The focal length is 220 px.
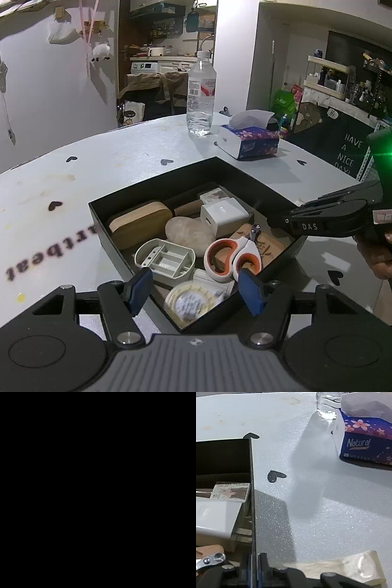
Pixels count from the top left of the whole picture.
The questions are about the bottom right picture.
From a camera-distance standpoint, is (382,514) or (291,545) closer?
(291,545)

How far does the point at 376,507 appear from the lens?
0.257m

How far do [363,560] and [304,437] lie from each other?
0.240m

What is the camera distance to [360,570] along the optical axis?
185mm

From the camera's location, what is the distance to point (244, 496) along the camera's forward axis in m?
0.220

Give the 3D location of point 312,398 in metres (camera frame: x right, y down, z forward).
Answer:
(0.054, -0.231, 0.533)

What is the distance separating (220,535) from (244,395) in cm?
45.4

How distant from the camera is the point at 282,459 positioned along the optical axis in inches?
12.43

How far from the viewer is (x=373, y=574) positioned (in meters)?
0.180

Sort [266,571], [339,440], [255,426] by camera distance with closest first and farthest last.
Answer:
[266,571] < [339,440] < [255,426]

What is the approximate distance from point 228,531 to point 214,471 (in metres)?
0.090

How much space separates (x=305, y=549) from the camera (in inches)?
8.13

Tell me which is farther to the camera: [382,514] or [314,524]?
[382,514]

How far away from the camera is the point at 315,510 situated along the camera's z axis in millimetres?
246

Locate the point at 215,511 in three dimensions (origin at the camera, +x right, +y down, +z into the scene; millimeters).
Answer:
(-71, 19, 193)

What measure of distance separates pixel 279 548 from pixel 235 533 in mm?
47

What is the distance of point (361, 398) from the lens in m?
0.298
